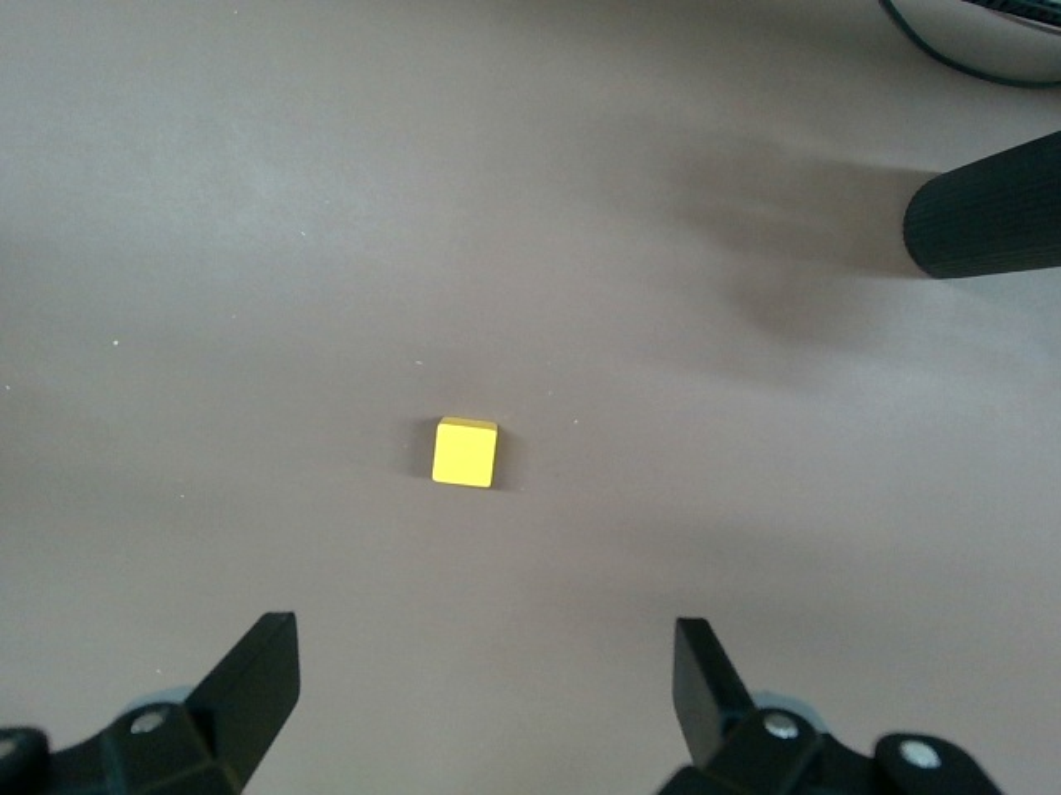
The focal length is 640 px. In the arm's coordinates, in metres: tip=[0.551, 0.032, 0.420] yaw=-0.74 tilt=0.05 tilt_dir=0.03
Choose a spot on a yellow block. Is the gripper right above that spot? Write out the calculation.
Yellow block: pixel (466, 443)
Where the gripper would land: (500, 429)
Gap right in the image: about -0.028 m
Gap up in the image: about -0.004 m
Image right, in the arm's axes = (cos(yaw), sin(yaw)) = (cos(-0.74), sin(-0.74)) = (0.738, -0.674)
Image up, in the arm's axes = (-sin(yaw), cos(yaw)) = (0.674, 0.738)
Move = gap right * image right + gap up * image up = -0.028 * (0.738, -0.674) + (-0.004) * (0.674, 0.738) = (-0.023, 0.016) m
New position = tip + move = (0.551, 0.032) + (-0.023, 0.016) = (0.528, 0.048) m
Length of the move = sqrt((-0.023)^2 + 0.016^2) = 0.028 m
Lined up (within 0.02 m)? 0.028 >= 0.02, so no
